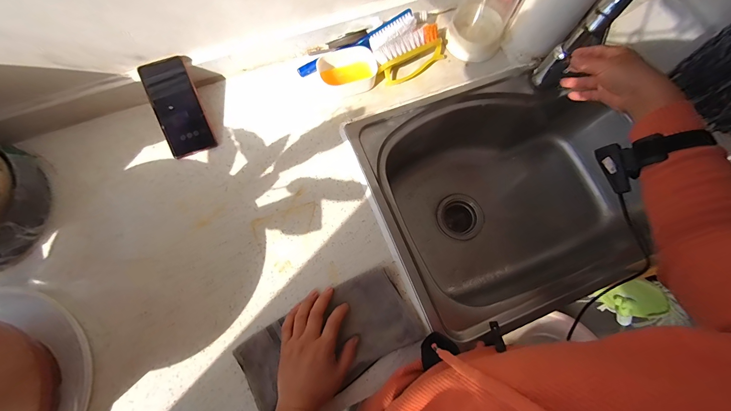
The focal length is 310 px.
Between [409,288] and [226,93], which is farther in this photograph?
[226,93]

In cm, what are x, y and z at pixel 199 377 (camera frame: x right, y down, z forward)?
(-23.7, 24.6, 44.4)

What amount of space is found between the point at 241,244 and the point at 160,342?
17.6 cm

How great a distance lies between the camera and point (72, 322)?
450 mm

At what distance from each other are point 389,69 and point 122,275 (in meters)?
0.56

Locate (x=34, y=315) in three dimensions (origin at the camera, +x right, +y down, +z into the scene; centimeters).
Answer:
(-47.5, 15.7, 44.7)

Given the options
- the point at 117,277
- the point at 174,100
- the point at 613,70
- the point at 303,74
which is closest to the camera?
the point at 613,70

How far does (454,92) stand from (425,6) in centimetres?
19.7

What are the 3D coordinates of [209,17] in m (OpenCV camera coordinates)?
(-0.250, -0.301, 0.499)

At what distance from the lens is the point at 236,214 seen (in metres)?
0.52

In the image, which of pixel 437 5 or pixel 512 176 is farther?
pixel 512 176

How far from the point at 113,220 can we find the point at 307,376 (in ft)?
1.32

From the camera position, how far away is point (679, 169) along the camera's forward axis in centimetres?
36.3

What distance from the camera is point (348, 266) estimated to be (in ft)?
1.64

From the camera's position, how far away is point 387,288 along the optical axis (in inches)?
18.76

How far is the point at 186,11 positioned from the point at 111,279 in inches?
16.74

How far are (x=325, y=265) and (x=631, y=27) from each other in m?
0.69

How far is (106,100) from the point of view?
543 millimetres

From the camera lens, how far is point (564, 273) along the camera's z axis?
667mm

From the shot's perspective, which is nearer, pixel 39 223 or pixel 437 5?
pixel 39 223

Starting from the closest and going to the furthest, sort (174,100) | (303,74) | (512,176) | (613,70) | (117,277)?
(613,70) → (117,277) → (174,100) → (303,74) → (512,176)

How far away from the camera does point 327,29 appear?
58.8 cm

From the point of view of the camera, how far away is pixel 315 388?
0.40 m
